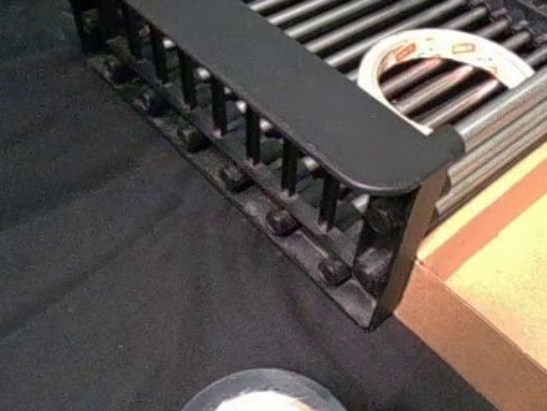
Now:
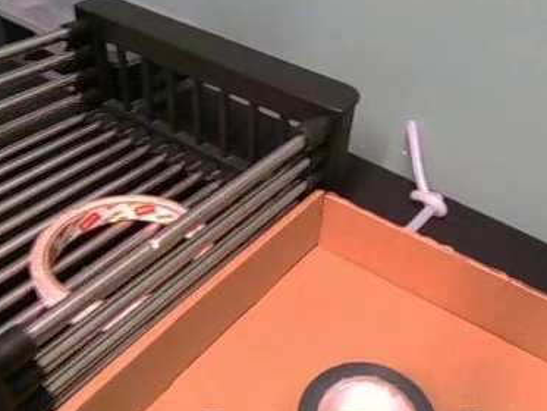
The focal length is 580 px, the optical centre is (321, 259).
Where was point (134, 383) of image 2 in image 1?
[488, 221]
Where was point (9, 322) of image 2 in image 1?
hidden
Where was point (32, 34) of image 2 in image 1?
out of view
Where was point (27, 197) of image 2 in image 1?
[333, 19]
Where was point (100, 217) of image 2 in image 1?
[415, 50]
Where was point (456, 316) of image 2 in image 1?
out of view
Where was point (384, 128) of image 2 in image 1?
out of view
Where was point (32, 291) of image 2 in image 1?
hidden
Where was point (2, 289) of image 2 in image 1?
hidden
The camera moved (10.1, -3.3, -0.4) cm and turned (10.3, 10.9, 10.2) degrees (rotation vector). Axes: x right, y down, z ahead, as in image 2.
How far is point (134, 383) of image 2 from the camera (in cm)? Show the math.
In image 1: (488, 221)
Lens distortion: small
Corrected for the turn = (488, 221) rotated by (-10.3, -10.9, -10.2) degrees = (374, 306)
Disparity in x = 374 - 134 = 240 px
Pixels from centre = 374 - 321 = 53 px
Depth = (focal length × move right - pixels from centre × move ahead) / disparity = (580 × 10.1 - 53 × (-0.4)) / 240 = (5858 - (-21.2)) / 240 = 5879.2 / 240 = 24.5 cm
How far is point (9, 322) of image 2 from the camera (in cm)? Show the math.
In image 1: hidden, so can't triangulate
Depth ≈ 28.3 cm
